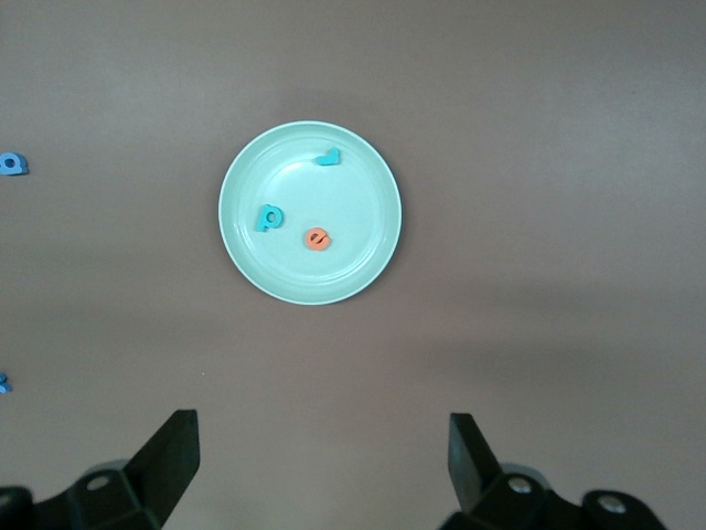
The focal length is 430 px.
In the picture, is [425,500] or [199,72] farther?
[425,500]

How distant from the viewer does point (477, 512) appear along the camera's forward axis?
9.3 cm

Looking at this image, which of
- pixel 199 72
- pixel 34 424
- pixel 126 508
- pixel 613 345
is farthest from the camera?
pixel 34 424

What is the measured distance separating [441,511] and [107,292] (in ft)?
1.660

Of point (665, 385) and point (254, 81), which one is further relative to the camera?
point (665, 385)

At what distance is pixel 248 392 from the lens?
1.743 ft

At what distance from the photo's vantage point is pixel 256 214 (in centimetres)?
48.1

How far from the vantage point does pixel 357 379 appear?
0.522 metres

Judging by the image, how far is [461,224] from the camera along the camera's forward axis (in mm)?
482

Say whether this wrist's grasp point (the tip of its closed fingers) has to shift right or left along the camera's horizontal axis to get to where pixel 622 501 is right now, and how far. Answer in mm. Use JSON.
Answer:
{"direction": "right", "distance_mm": 71}

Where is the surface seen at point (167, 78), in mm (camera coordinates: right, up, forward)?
(-205, 204, 461)

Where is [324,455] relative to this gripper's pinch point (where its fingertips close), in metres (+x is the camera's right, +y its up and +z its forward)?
(-0.029, -0.182, 0.381)

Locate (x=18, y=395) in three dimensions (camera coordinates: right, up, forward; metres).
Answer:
(-0.434, -0.166, 0.543)

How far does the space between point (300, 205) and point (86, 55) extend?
0.925 feet

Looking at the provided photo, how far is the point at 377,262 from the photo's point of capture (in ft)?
1.551

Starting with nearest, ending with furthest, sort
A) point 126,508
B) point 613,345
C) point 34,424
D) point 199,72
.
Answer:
point 126,508
point 199,72
point 613,345
point 34,424

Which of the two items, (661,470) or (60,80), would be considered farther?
(661,470)

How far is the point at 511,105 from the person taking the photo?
0.455m

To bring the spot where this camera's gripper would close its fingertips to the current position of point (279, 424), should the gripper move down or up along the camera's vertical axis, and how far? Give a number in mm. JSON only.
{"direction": "down", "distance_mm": 140}

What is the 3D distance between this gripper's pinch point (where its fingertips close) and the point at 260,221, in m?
0.345

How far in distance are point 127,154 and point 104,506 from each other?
1.533 ft

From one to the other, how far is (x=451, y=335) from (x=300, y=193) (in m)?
0.241

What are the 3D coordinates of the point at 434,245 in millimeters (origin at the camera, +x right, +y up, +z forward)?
(89, 24, 487)

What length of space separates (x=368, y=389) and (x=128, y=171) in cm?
37.9

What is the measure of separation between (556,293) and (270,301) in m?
0.334

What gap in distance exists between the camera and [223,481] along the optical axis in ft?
1.833

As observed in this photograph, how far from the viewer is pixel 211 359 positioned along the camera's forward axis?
20.64 inches
